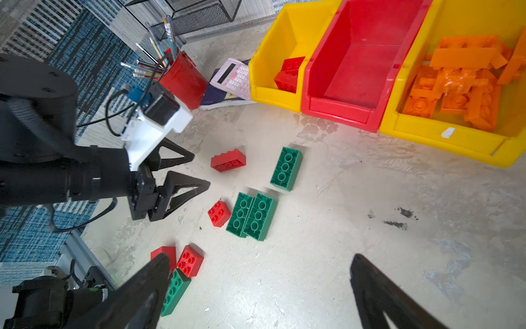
> If a waterline drawn on the image rose steadily from its bottom edge, which of the calculator or the green brick located at (287, 167) would it reach first?
[A] the green brick
[B] the calculator
A
> Would taping a card over the right half of the image leave the yellow bin located at (455, 17) mostly uncovered?
[A] yes
[B] no
B
